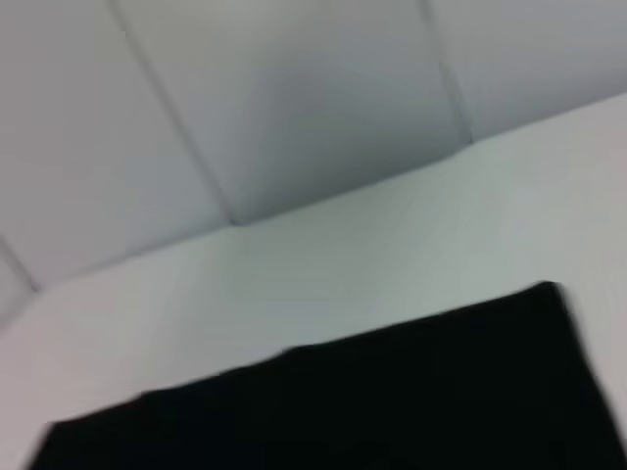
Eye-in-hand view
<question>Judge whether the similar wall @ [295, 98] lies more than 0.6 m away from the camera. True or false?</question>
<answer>true</answer>
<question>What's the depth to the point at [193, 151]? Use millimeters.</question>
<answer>866 mm</answer>
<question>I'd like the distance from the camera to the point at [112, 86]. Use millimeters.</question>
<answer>830 mm</answer>
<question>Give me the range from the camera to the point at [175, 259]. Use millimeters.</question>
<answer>928 mm</answer>
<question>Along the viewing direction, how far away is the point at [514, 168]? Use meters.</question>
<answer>0.72 m</answer>
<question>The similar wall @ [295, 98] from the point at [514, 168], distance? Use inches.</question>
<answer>12 in</answer>
